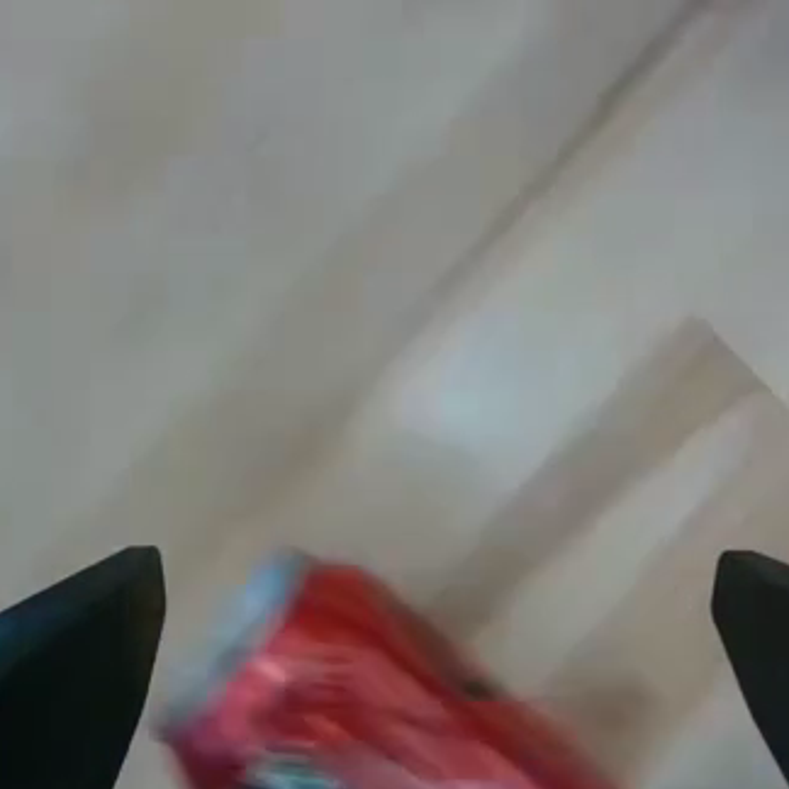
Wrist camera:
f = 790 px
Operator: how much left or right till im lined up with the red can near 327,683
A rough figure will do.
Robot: Left 2 cm.
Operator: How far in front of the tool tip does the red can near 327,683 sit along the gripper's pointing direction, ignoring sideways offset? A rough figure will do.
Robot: 4 cm.
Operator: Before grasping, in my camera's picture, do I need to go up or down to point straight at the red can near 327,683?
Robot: Down.
